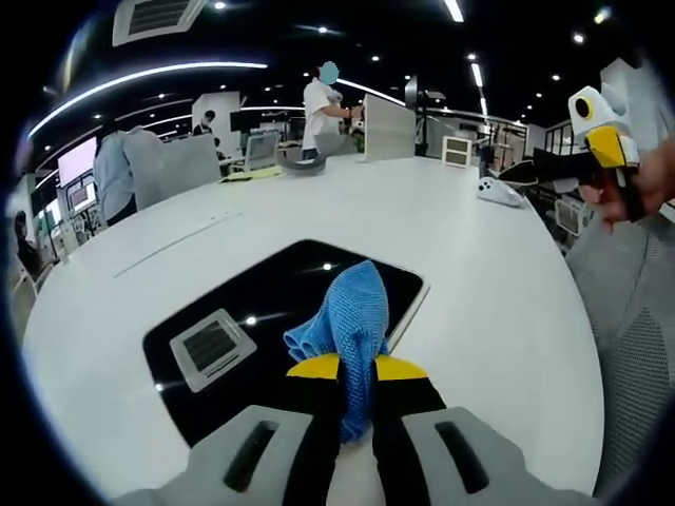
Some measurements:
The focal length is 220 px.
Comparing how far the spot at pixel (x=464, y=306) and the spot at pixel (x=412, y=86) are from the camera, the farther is the spot at pixel (x=412, y=86).
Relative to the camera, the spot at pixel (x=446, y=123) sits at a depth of 5.13 m.
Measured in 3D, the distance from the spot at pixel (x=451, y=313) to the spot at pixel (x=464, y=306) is 0.02 m.
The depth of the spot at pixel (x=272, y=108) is 4.86 m.
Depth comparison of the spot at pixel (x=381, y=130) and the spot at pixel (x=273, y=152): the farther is the spot at pixel (x=273, y=152).
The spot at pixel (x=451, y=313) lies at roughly 0.17 m from the camera.
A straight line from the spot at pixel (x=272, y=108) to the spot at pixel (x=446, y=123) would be 4.93 m long.
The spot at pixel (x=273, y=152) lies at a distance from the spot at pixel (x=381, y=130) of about 1.90 m.
